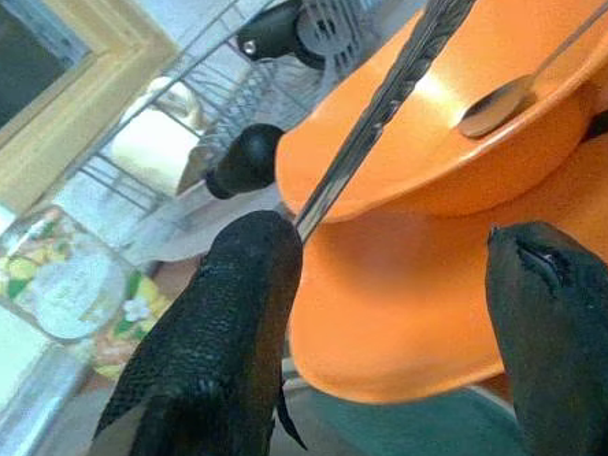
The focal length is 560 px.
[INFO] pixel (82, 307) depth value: 400 millimetres
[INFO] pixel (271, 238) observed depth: 90 millimetres
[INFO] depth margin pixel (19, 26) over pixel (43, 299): 275 millimetres
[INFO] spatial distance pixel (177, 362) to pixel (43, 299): 366 millimetres
